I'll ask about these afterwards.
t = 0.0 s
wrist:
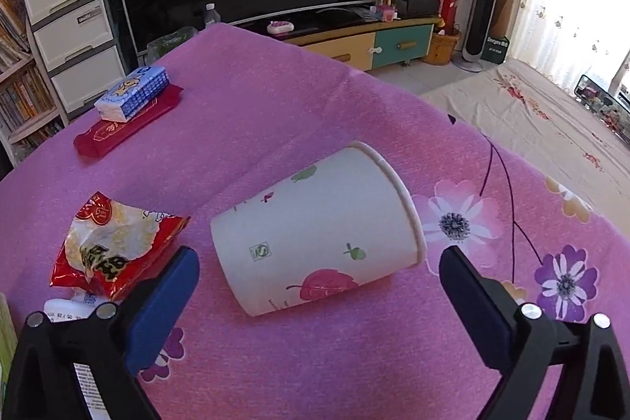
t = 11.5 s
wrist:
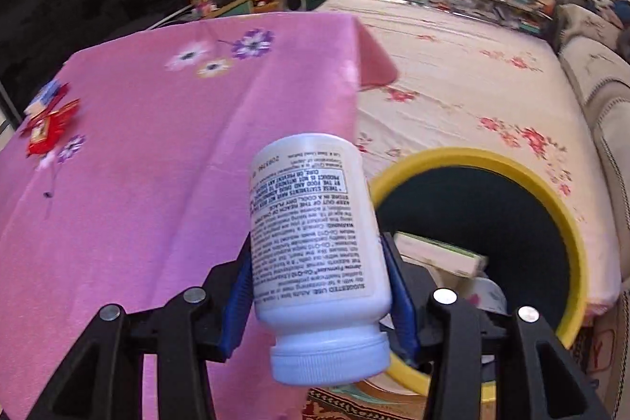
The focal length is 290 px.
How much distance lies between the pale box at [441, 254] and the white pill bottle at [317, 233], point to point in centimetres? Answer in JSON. {"value_cm": 16.7}
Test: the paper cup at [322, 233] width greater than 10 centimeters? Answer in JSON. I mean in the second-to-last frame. {"value": false}
